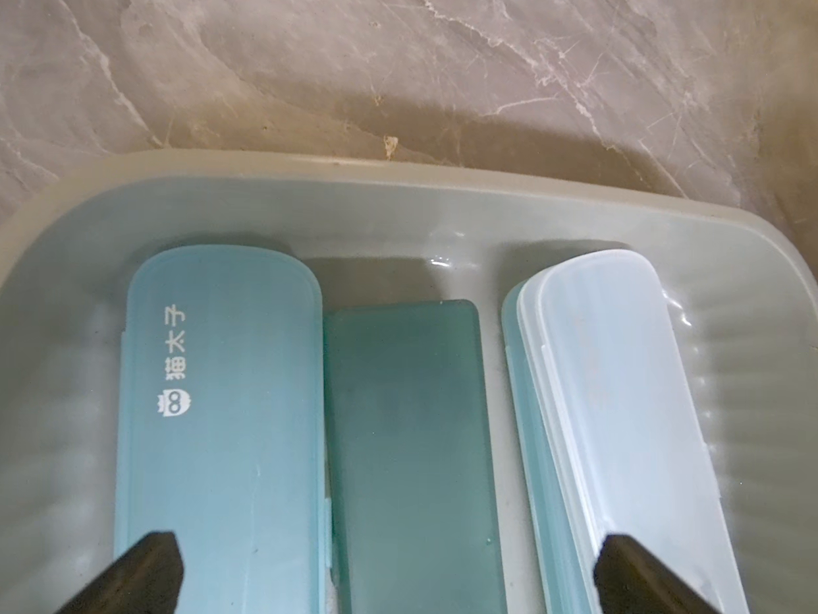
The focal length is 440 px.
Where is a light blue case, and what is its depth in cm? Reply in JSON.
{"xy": [224, 438], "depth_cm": 16.6}
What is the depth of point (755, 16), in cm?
32.5
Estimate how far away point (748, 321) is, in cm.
23.9
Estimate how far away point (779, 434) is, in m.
0.232
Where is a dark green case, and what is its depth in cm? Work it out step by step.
Pixel: (408, 438)
Endpoints: (333, 521), (496, 505)
Span in the image = sqrt((496 - 333)**2 + (521 - 505)**2) = 164 px
Actual span ~ 7.0 cm
Distance = focal length * actual span / span in the image = 440 * 7.0 / 164 = 18.8 cm
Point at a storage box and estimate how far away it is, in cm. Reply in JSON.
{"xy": [361, 174], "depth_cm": 15.4}
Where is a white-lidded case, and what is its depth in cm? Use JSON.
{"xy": [627, 405], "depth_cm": 20.9}
